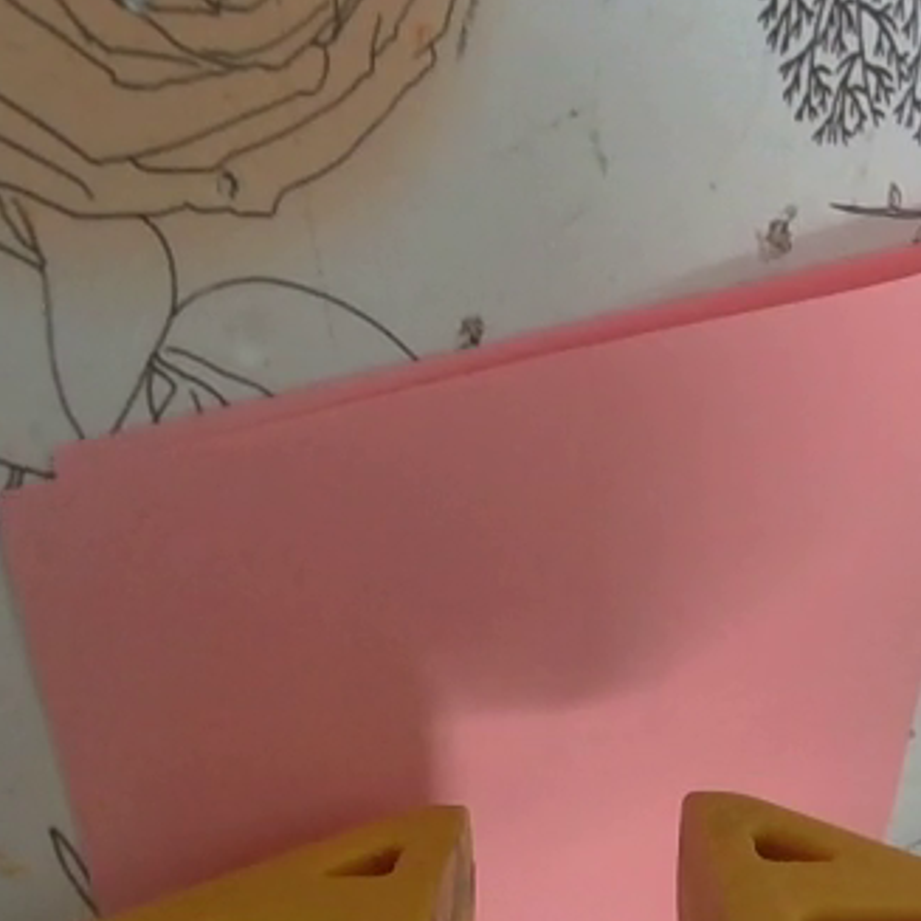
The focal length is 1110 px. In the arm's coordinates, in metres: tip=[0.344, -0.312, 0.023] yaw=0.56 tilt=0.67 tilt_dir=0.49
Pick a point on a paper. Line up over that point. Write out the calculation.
Paper: pixel (556, 581)
Where the gripper would land: (509, 786)
Gap right in the picture ≈ 0.006 m
Gap up in the picture ≈ 0.020 m
Picture right, in the arm's axes = (cos(yaw), sin(yaw)) = (cos(0.56), sin(0.56)) = (0.847, 0.531)
Picture up, in the arm's axes = (-sin(yaw), cos(yaw)) = (-0.531, 0.847)
Move = gap right · picture right + gap up · picture up = 0.006 · (0.847, 0.531) + 0.020 · (-0.531, 0.847) = (-0.006, 0.020) m
Goal = tip + move = (0.344, -0.312) + (-0.006, 0.020) = (0.338, -0.292) m
Distance to move = √((-0.006)² + 0.020²) = 0.021 m
Already lined up (within 0.02 m)? 0.021 ≥ 0.02, so no
